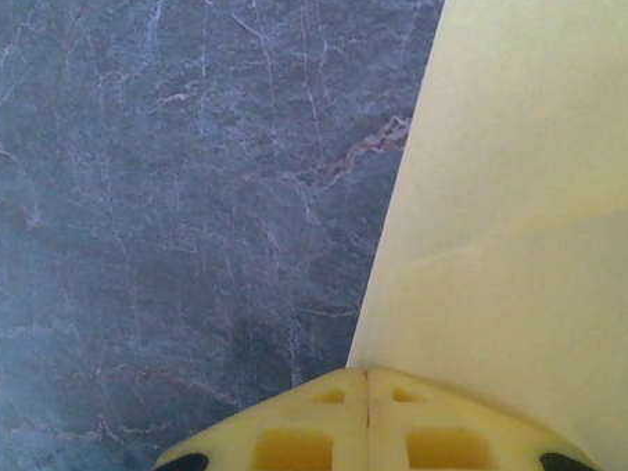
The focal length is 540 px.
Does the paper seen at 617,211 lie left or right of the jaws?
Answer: With respect to the fingers, the paper seen at 617,211 is located on the right.
